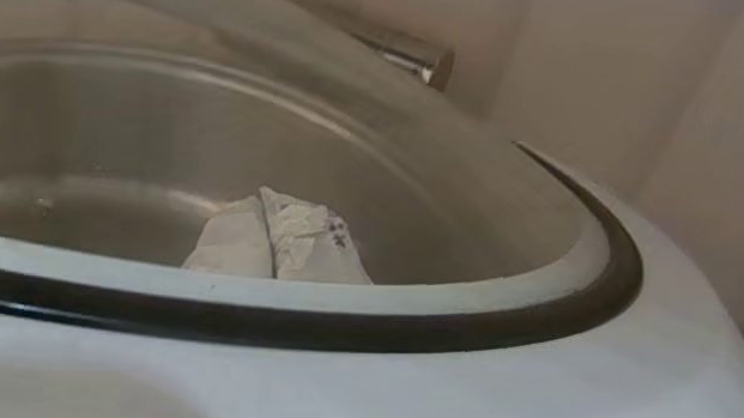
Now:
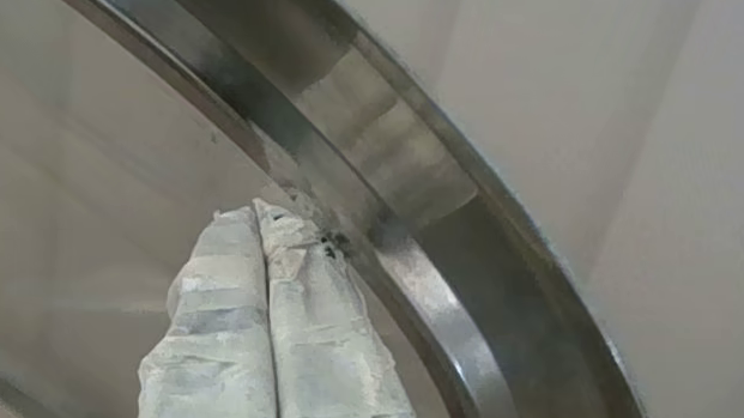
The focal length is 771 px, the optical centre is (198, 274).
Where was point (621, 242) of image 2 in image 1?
out of view
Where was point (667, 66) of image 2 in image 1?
out of view
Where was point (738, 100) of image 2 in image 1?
out of view
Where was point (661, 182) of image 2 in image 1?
out of view
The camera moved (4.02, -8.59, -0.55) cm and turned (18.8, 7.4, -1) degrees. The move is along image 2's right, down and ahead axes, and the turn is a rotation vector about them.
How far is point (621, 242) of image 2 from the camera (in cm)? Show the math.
Match in image 1: out of view, so can't triangulate
Estimated depth ≈ 29.7 cm
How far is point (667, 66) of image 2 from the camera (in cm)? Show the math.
Match in image 1: out of view, so can't triangulate
Estimated depth ≈ 27.4 cm
